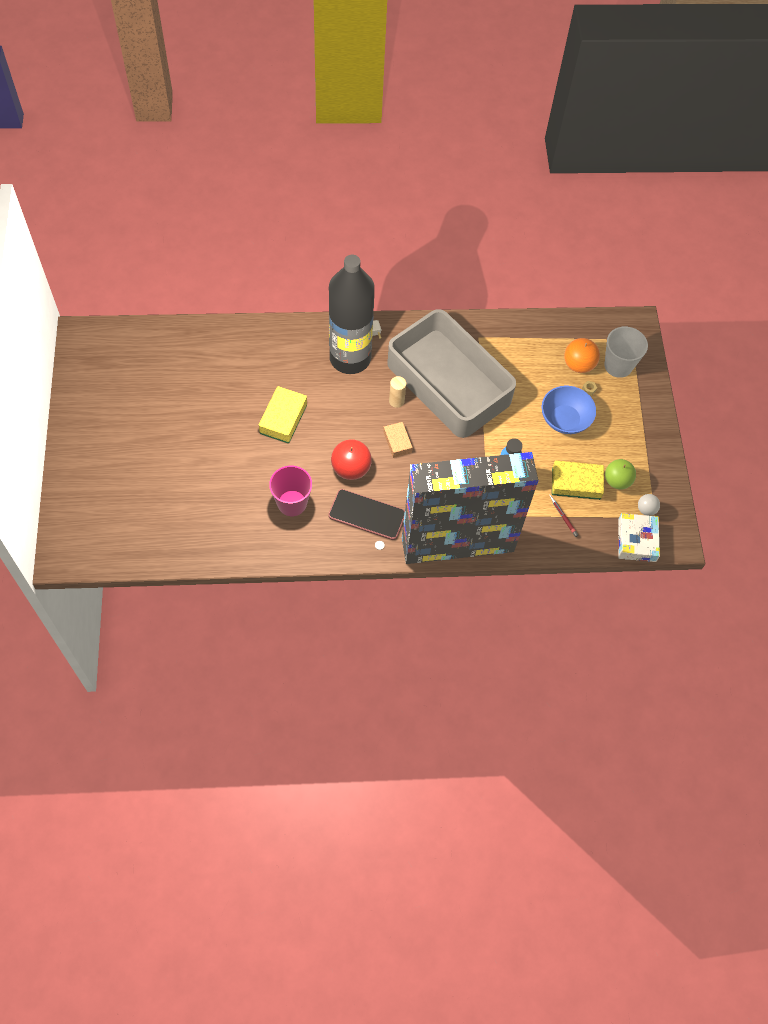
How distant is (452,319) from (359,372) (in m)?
0.221

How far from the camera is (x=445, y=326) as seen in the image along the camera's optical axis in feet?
7.759

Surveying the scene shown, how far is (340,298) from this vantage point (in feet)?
7.001

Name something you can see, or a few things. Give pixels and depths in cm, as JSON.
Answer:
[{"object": "bottle", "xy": [351, 317], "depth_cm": 217.0}, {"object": "cylinder", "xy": [397, 391], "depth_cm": 225.8}]

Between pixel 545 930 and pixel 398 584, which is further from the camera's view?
pixel 398 584

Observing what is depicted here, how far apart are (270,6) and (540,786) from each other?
2664mm

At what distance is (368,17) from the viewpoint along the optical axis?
3.154 m

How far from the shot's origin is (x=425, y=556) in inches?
84.13

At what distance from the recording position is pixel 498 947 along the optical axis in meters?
2.450

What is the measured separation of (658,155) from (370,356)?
5.089 ft

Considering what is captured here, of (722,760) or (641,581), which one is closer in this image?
(722,760)

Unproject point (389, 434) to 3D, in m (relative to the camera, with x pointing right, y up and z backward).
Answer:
(0.011, 0.155, -2.258)

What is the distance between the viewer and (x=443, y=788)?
2.599m

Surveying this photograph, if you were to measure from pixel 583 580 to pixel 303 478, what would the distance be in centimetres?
97.4

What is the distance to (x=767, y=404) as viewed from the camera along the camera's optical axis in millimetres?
3103

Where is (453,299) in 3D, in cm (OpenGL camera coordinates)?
(19.8, 60.7, -322.1)

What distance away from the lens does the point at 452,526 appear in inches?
80.03

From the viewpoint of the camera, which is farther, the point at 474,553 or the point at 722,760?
the point at 722,760
